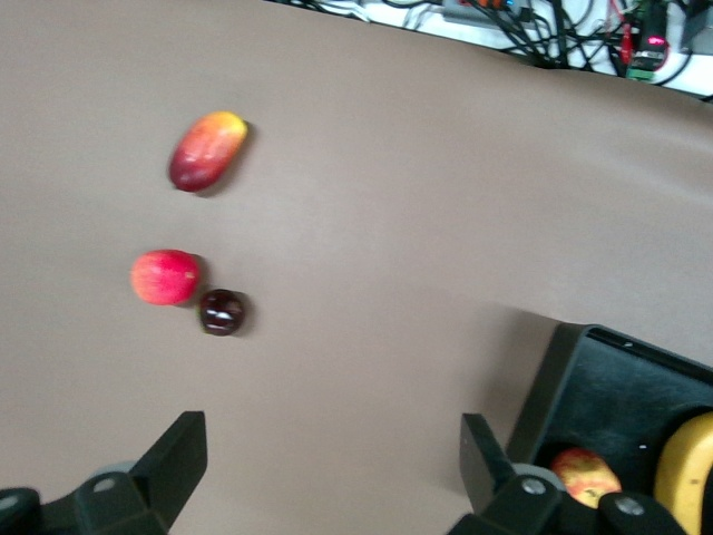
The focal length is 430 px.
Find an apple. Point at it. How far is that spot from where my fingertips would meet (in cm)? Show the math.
Where the fingertips would meet: pixel (333, 435), depth ≈ 16.4 cm
Apple: pixel (164, 273), depth ≈ 53.4 cm
Forward = object depth - fingertip depth = 53.4 - 16.4 = 37.0 cm
Right of the fingertips ≈ -23.3 cm
Down from the fingertips ≈ -6.0 cm
Straight-line distance = √(forward² + right² + down²) = √(37.0² + (-23.3)² + (-6.0)²) = 44.1 cm
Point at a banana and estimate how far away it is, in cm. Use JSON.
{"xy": [684, 467], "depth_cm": 48.7}
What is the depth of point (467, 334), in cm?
55.4
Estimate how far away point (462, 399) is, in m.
0.556
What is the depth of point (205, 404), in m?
0.599
